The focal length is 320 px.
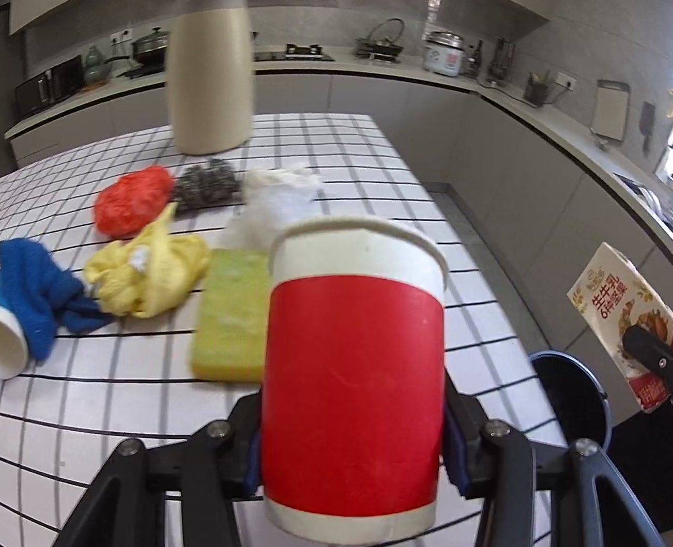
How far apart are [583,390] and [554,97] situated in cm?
200.5

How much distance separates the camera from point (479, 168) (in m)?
1.648

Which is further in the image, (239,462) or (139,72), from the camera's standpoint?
(139,72)

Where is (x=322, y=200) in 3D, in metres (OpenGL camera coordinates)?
(-0.016, 0.078, -0.331)

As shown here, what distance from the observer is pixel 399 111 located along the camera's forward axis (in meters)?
1.601

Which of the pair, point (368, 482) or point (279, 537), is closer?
point (368, 482)

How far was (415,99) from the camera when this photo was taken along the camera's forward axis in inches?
61.11

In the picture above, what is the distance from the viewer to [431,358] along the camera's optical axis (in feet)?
0.273

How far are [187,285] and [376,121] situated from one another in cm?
169.8

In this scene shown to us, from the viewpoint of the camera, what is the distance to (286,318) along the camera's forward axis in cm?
8.5

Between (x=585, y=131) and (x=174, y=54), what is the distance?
79.52 inches

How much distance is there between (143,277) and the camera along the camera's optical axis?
188 mm

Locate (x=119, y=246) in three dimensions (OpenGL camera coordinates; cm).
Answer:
(-17.7, 2.3, -21.1)

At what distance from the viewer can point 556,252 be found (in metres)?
1.165

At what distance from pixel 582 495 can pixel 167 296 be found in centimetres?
24.2

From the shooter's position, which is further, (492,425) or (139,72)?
(139,72)

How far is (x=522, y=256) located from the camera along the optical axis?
1408 mm
